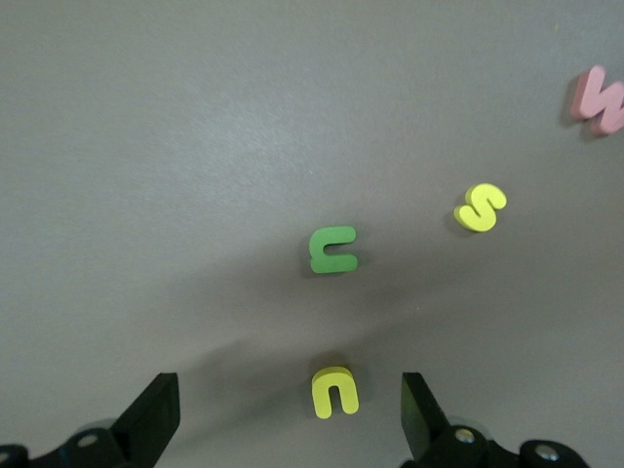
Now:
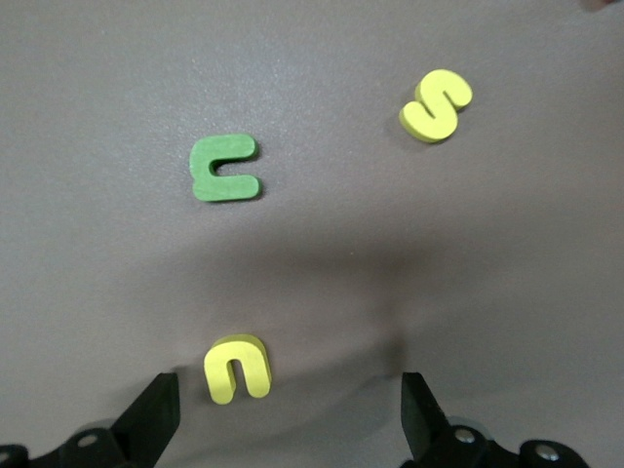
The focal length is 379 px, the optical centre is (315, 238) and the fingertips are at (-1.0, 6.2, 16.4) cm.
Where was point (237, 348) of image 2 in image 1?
[336, 378]
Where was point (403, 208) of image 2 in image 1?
[453, 277]
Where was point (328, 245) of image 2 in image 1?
[399, 303]
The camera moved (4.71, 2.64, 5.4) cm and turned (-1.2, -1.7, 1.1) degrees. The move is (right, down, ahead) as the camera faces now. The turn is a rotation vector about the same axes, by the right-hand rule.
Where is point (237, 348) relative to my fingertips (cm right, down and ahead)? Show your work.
Match in image 1: (336, 378)
Lens distortion: small
Corrected for the turn = (336, 378) rotated by (1.2, 1.7, -1.1) degrees = (350, 369)
Shift in x = 350 - 237 = 113 px
Pixels from centre = 350 - 315 = 35 px
Depth = (focal length * move right - pixels from centre * move ahead) / shift = (379 * 4.71 - 35 * 5.4) / 113 = (1785.09 - 189) / 113 = 1596.09 / 113 = 14.1 cm
Right of the camera = (x - centre x) * depth / focal length = (237 - 315) * 14.1 / 379 = -2.9 cm
Down from the camera = (y - centre y) * depth / focal length = (348 - 238) * 14.1 / 379 = 4.1 cm
From the fingertips = (right, down, depth) - fingertips = (-2.9, 4.1, 14.1) - (-1.0, 6.2, 16.4) = (-1.9, -2.1, -2.3) cm
If I closed now, would that point be between the fingertips? no
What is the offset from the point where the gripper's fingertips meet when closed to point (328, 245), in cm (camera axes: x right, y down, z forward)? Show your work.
Match in image 1: (399, 303)
Lens distortion: small
Corrected for the turn = (399, 303) rotated by (1.2, 1.7, -1.1) degrees = (412, 294)
Shift in x = 412 - 328 = 84 px
Pixels from centre = 412 - 315 = 97 px
Depth = (focal length * move right - pixels from centre * move ahead) / shift = (379 * 4.71 - 97 * 5.4) / 84 = (1785.09 - 523.8) / 84 = 1261.29 / 84 = 15.0 cm
Right of the camera = (x - centre x) * depth / focal length = (328 - 315) * 15.0 / 379 = 0.5 cm
Down from the camera = (y - centre y) * depth / focal length = (245 - 238) * 15.0 / 379 = 0.3 cm
From the fingertips = (right, down, depth) - fingertips = (0.5, 0.3, 15.0) - (-1.0, 6.2, 16.4) = (1.5, -5.9, -1.4) cm
If I closed now, would that point be between the fingertips? no
